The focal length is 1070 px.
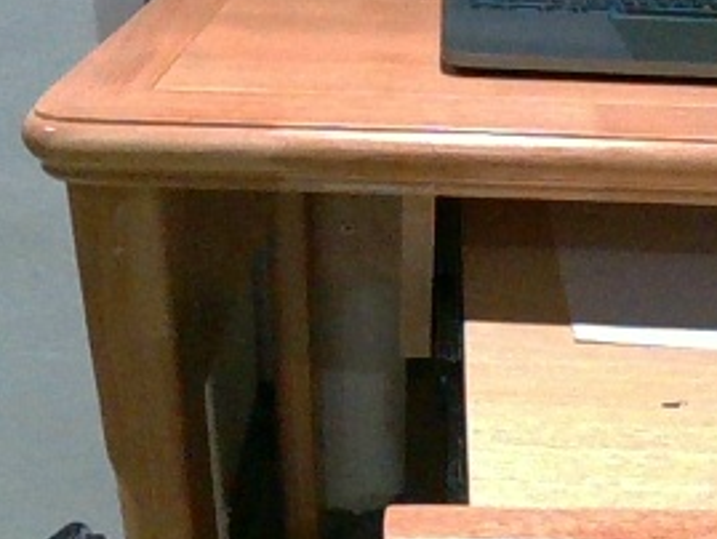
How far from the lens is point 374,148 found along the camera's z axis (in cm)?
39.3

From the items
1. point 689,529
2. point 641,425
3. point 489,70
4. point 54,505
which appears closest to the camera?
point 689,529

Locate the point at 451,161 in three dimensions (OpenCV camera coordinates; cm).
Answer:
(3.5, -3.9, 39.3)

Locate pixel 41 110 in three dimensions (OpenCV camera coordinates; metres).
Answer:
(-0.116, -0.058, 0.409)

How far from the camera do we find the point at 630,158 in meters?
0.39

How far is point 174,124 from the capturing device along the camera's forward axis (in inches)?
15.77

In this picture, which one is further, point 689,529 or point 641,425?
point 641,425

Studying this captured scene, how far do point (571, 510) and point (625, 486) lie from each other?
0.148 feet

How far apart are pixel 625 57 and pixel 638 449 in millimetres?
187

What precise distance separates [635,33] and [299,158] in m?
0.19

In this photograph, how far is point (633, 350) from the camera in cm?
40.8

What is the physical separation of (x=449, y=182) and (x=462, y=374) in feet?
0.23

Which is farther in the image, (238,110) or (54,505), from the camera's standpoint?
(54,505)

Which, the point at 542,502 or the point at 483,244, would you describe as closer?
the point at 542,502

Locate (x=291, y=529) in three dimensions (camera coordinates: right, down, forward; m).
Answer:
(-0.068, 0.269, 1.097)

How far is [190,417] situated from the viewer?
491 mm

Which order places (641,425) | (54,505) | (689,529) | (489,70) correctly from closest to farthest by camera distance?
1. (689,529)
2. (641,425)
3. (489,70)
4. (54,505)

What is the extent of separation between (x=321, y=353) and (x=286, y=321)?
8.0cm

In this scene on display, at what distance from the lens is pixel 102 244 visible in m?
0.43

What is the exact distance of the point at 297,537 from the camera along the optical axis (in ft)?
3.60

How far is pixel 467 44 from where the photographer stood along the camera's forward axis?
0.47 meters

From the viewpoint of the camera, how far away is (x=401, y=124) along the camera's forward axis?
1.321ft

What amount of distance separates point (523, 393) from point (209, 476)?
0.689 feet
